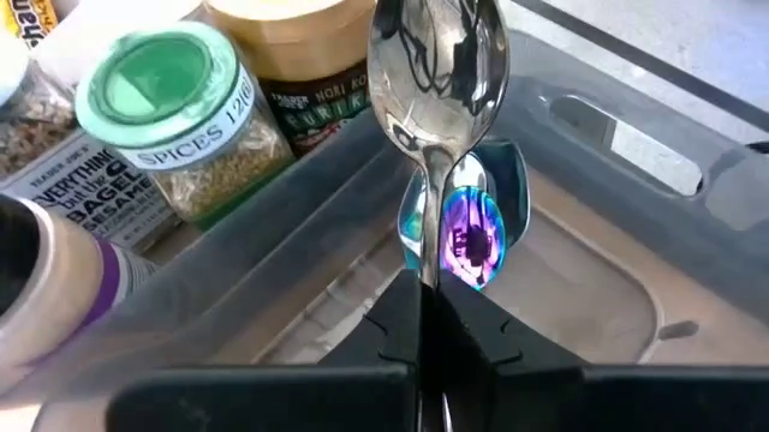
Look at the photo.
Pulled directly away from the camera, would the seasoning jar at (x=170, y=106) lead the way ahead of the yellow noodle soup packet at (x=30, y=19)? -> no
Which direction, left or right as seen by the camera, moves the seasoning jar horizontally farther from the yellow noodle soup packet at (x=30, y=19)? -> right
Because of the seasoning jar, which side of the frame is the safe lane, right or left? -> right
Would the seasoning jar lead if the yellow noodle soup packet at (x=30, y=19) and the seasoning jar got reeled in toward the camera together? -> yes
Suppose the image is rotated 180 degrees. Which of the seasoning jar or the yellow noodle soup packet at (x=30, y=19) would end up nearer the bottom edge? -> the yellow noodle soup packet
